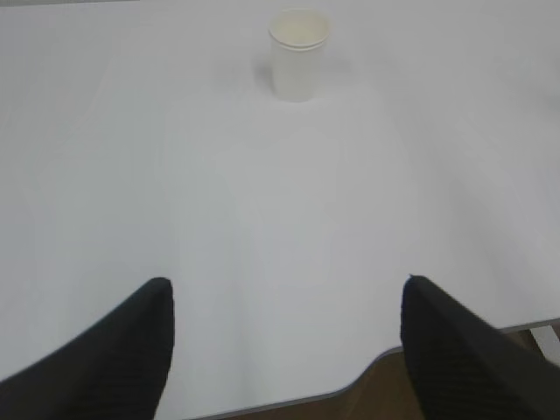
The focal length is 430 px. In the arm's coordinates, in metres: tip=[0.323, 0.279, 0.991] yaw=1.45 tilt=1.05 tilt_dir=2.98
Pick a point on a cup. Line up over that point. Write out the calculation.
Cup: at (298, 54)
Where the gripper would land: below the image
Gap right in the image: about 0.025 m
Gap up in the image: about 0.371 m
Image right, in the arm's axes = (cos(yaw), sin(yaw)) = (cos(1.45), sin(1.45)) = (0.121, 0.993)
Image up, in the arm's axes = (-sin(yaw), cos(yaw)) = (-0.993, 0.121)
Move = gap right * image right + gap up * image up = 0.025 * (0.121, 0.993) + 0.371 * (-0.993, 0.121) = (-0.365, 0.070) m
New position = tip + move = (0.323, 0.279) + (-0.365, 0.070) = (-0.042, 0.349) m
Distance to move = sqrt((-0.365)^2 + 0.070^2) = 0.372 m
Lined up before moving (within 0.02 m)? 0.372 >= 0.02, so no
